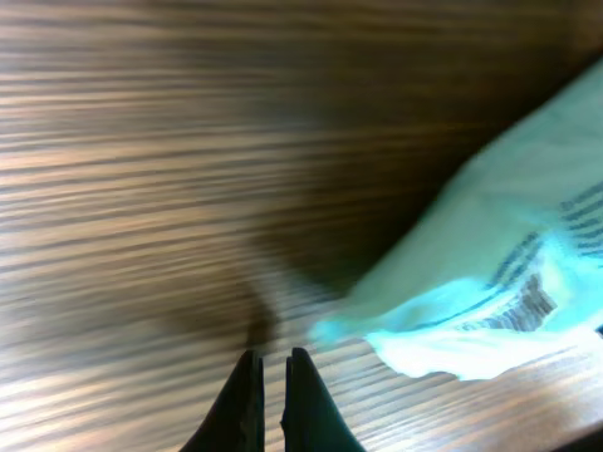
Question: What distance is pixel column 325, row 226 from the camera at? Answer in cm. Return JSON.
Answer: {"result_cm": 8.1}

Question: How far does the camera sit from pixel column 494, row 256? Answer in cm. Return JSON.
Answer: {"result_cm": 7.3}

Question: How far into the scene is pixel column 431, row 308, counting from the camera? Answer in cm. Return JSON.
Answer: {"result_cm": 7.6}

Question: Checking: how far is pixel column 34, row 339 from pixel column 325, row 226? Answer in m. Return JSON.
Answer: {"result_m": 0.057}

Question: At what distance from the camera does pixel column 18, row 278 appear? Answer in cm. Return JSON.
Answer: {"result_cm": 6.0}

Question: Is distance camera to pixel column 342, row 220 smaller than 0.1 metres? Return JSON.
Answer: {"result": true}

